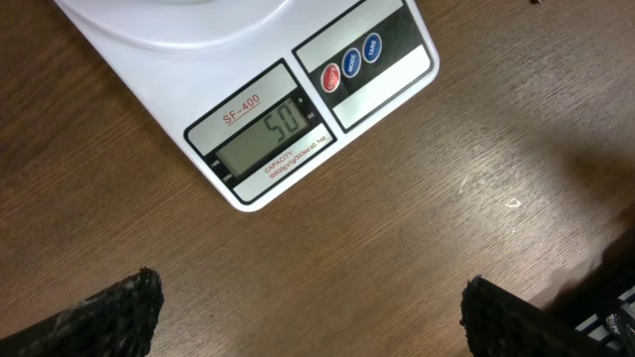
Could you estimate how far the scale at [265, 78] is from the fingertips of the gripper?
4.8 inches
